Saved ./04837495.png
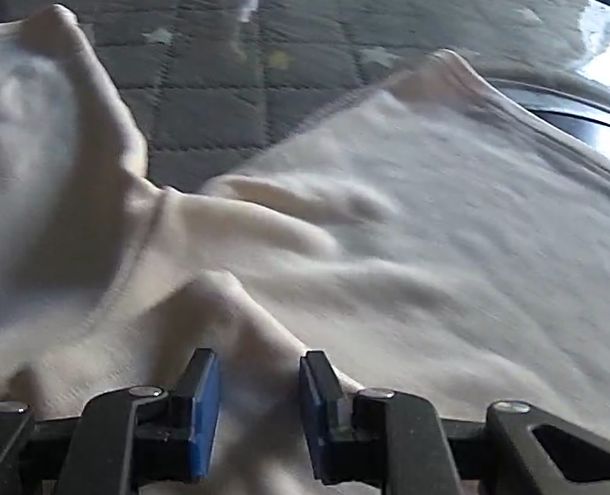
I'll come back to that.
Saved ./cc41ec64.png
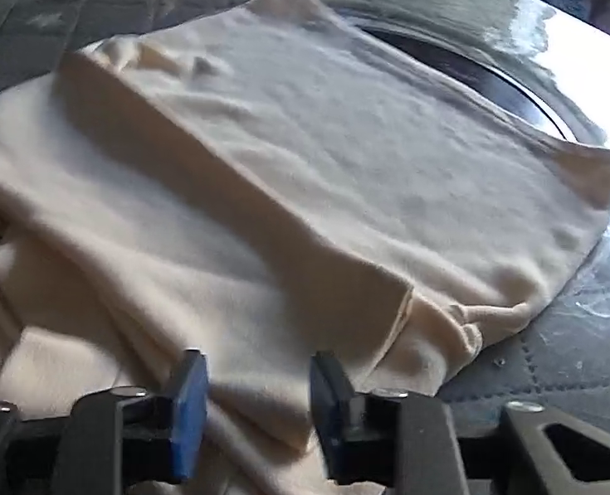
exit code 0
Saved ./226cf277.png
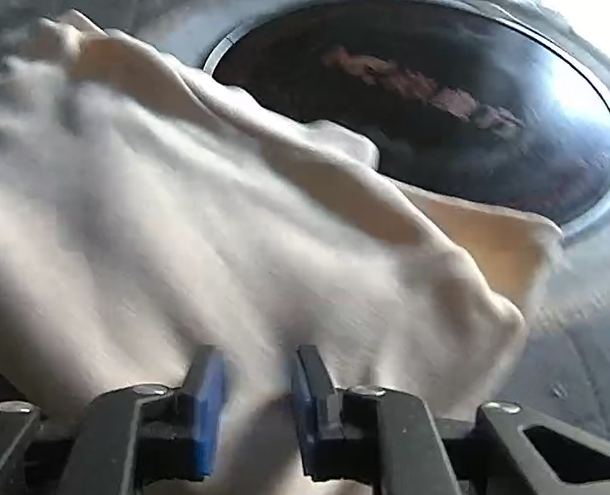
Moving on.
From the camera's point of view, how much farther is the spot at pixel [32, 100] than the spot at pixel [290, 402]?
101 mm
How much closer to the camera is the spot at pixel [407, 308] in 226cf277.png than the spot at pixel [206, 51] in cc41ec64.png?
186 mm
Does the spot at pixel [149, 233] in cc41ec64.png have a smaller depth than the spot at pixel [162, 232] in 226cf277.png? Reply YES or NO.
NO
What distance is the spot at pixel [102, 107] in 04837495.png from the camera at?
271 mm
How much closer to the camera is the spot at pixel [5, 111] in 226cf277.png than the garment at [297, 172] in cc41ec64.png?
51 mm
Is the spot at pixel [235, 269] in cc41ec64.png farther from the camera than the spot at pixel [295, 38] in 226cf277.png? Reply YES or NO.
NO
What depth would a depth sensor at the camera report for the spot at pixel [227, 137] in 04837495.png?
280 mm
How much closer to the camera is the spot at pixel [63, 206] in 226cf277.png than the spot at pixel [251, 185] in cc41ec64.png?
43 mm
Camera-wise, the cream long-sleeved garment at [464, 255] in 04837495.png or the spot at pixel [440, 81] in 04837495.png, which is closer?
the cream long-sleeved garment at [464, 255] in 04837495.png
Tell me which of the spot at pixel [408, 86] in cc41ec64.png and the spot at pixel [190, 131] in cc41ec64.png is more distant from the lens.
the spot at pixel [408, 86] in cc41ec64.png
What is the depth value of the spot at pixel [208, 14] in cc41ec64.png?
425 mm
